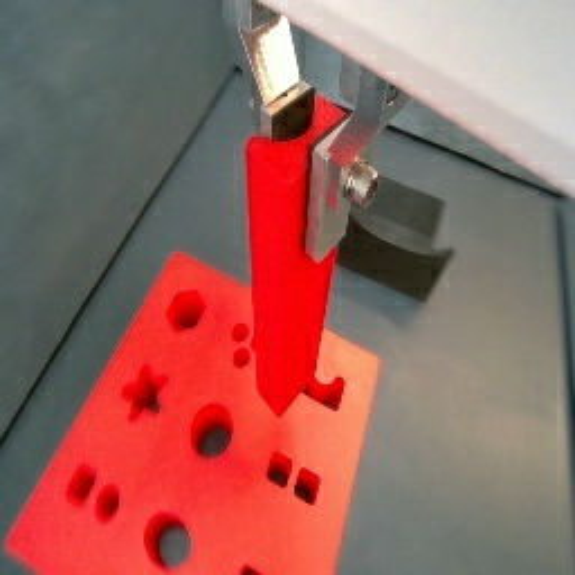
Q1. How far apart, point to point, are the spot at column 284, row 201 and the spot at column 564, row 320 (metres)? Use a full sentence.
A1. The 3D distance between the spot at column 284, row 201 and the spot at column 564, row 320 comes to 0.473 m.

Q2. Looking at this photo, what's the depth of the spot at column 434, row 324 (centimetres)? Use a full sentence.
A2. The z-distance from the camera to the spot at column 434, row 324 is 41.9 cm.

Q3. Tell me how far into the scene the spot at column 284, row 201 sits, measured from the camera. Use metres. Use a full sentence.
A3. The z-distance from the camera to the spot at column 284, row 201 is 0.120 m.

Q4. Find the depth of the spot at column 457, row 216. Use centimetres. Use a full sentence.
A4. The z-distance from the camera to the spot at column 457, row 216 is 49.5 cm.

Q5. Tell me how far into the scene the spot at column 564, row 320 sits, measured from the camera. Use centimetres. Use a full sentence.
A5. From the viewpoint of this photo, the spot at column 564, row 320 is 43.2 cm away.

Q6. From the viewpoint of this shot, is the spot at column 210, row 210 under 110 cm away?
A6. yes

